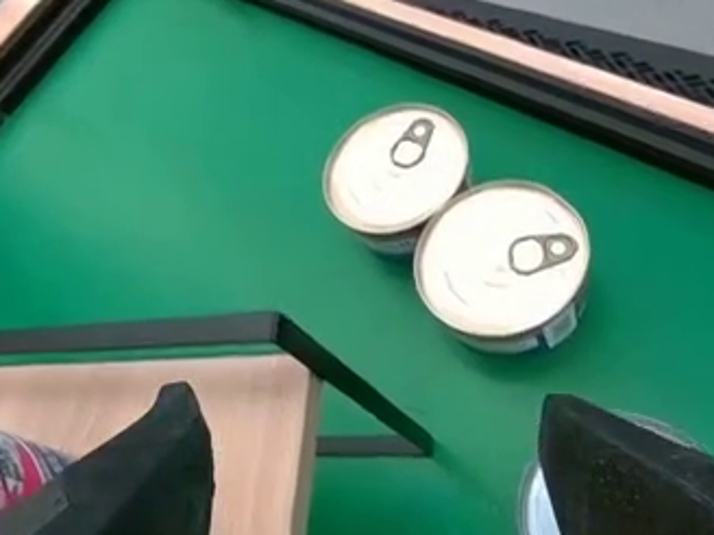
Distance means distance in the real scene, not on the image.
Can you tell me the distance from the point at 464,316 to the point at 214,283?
19.9 cm

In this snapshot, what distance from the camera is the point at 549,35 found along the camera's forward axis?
0.81 m

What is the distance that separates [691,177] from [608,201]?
1.66 inches

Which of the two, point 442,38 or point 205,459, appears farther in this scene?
point 442,38

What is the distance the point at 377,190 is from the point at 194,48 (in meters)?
0.30

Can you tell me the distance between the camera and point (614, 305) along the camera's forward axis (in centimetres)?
36.9

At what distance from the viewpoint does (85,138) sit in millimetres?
609

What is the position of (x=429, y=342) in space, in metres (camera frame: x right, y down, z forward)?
(0.040, 0.042, 0.397)

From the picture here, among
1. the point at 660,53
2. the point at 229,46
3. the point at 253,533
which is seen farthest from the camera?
the point at 660,53

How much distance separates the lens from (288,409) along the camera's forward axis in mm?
238

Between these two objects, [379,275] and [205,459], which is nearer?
[205,459]

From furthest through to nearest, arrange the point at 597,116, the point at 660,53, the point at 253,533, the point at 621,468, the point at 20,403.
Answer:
the point at 660,53 → the point at 597,116 → the point at 20,403 → the point at 253,533 → the point at 621,468

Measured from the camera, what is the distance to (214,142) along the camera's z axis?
1.788ft

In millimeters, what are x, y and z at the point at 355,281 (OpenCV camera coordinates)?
(-1, 9, 436)

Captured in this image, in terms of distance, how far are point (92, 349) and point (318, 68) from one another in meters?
0.35

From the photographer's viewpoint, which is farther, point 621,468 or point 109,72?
point 109,72

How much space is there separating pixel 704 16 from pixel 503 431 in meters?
1.38

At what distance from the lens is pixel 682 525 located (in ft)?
0.24

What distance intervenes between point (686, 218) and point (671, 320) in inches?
2.32

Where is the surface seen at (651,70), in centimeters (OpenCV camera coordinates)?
(29.9, -20.0, 74.2)

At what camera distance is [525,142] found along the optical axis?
1.438 feet

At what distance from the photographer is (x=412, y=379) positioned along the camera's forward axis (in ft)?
1.28

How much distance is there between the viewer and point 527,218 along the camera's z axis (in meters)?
0.36
